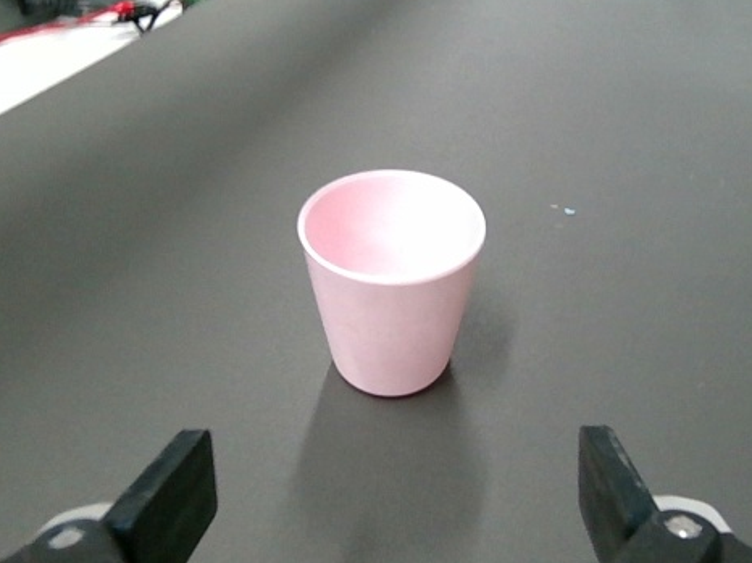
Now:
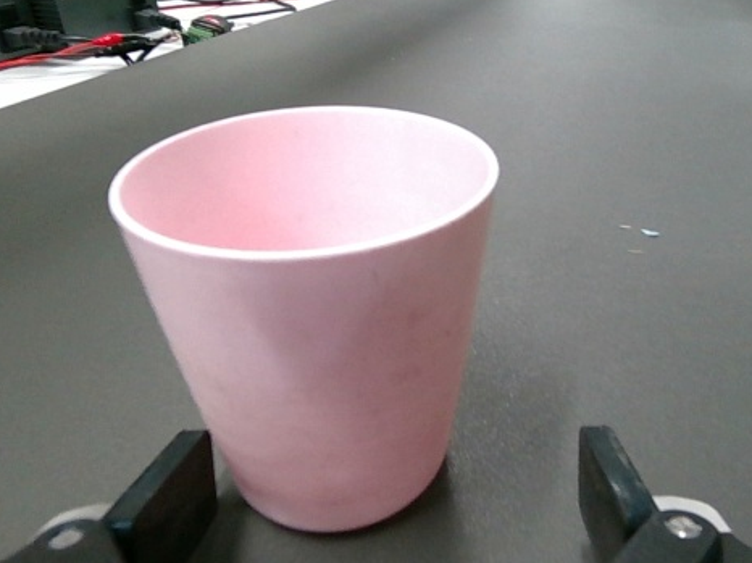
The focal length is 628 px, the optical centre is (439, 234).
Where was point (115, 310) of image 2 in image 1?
[228, 271]
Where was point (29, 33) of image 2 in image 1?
[48, 0]
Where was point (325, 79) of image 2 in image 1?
[319, 56]
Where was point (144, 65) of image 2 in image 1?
[156, 36]
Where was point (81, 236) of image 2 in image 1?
[180, 214]
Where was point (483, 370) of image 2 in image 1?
[464, 308]
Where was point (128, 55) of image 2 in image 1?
[139, 22]
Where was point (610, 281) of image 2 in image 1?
[540, 249]
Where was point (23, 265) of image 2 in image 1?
[150, 238]
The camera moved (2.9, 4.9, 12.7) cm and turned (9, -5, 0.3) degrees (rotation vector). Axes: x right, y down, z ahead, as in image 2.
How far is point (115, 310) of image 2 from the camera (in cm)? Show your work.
Same point in image 1: (228, 271)
Lens distortion: small
Without the rotation = (228, 271) rotated by (-9, 5, -0.3) degrees = (284, 371)
Disparity in x = 284 - 115 = 169 px
Pixels from centre = 284 - 439 = -155 px
Depth = (focal length × move right - pixels from centre × move ahead) / disparity = (628 × 2.9 - (-155) × 12.7) / 169 = (1821.2 - (-1968.5)) / 169 = 3789.7 / 169 = 22.4 cm
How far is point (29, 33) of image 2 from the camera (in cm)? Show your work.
Same point in image 1: (48, 0)
Lens distortion: small
Without the rotation = (48, 0) rotated by (-9, 5, -0.3) degrees = (134, 117)
Disparity in x = 134 - 29 = 105 px
Pixels from centre = 134 - 439 = -305 px
Depth = (focal length × move right - pixels from centre × move ahead) / disparity = (628 × 2.9 - (-305) × 12.7) / 105 = (1821.2 - (-3873.5)) / 105 = 5694.7 / 105 = 54.2 cm
